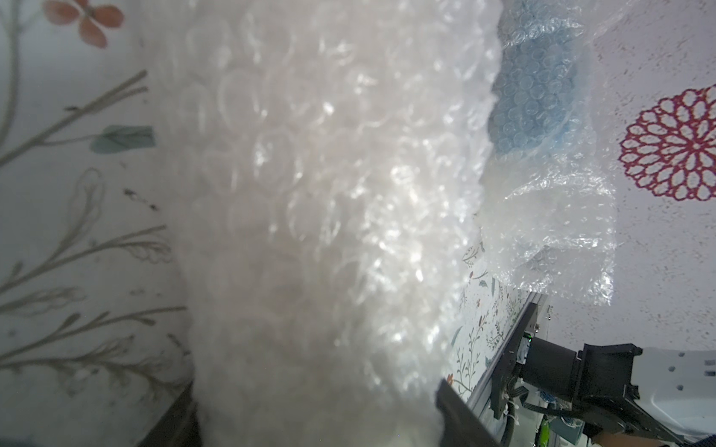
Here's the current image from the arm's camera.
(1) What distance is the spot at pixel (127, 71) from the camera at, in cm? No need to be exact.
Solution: 6
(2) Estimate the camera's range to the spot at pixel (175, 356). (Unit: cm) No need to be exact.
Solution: 8
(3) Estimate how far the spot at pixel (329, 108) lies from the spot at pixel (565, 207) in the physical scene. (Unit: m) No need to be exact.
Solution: 0.23
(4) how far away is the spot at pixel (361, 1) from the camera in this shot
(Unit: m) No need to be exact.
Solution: 0.05
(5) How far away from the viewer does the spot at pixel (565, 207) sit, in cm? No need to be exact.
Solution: 22
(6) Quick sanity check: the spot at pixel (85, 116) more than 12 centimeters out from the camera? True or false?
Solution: False.
